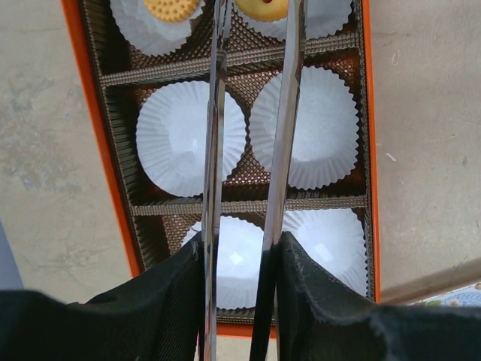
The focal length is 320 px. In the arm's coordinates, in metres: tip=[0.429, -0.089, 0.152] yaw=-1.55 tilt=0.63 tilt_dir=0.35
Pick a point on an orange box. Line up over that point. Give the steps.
Orange box: at (228, 330)
Spot straight below the gripper: (285, 185)
Gap right in the image ~ -0.043 m
Gap up in the image ~ -0.122 m
Image right, in the arm's axes = (cos(yaw), sin(yaw)) = (cos(-1.55), sin(-1.55)) = (0.021, -1.000)
Image up, in the arm's axes = (-sin(yaw), cos(yaw)) = (1.000, 0.021)
Move = gap right * image right + gap up * image up = -0.043 * (0.021, -1.000) + (-0.122) * (1.000, 0.021) = (-0.123, 0.040) m
Target = tip + move = (0.429, -0.089) + (-0.123, 0.040) = (0.306, -0.049) m
Length of the move = sqrt((-0.123)**2 + 0.040**2) = 0.129 m
Lined up before moving (within 0.02 m)? 0.129 >= 0.02, so no
